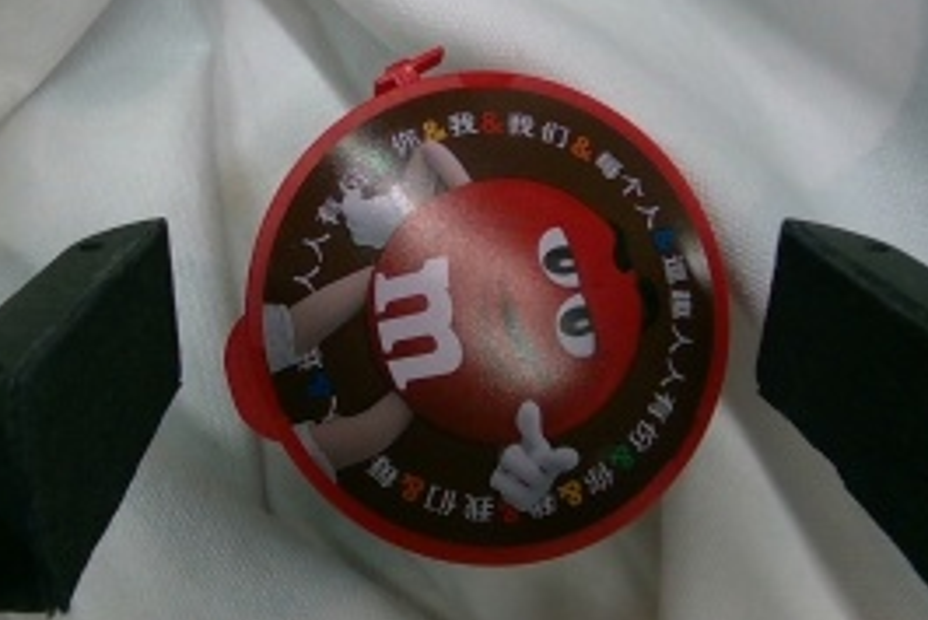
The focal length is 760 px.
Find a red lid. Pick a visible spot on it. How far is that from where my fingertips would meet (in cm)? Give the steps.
Where the fingertips would meet: pixel (464, 268), depth ~ 11.2 cm
Red lid: pixel (474, 352), depth ~ 9.5 cm
Forward = object depth - fingertip depth = 9.5 - 11.2 = -1.7 cm
Right of the fingertips ~ 0.0 cm
Down from the fingertips ~ 0.9 cm
Distance = sqrt(forward**2 + right**2 + down**2) = sqrt((-1.7)**2 + 0.0**2 + 0.9**2) = 1.9 cm
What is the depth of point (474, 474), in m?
0.094
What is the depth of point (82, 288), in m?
0.079
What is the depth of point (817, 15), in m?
0.140
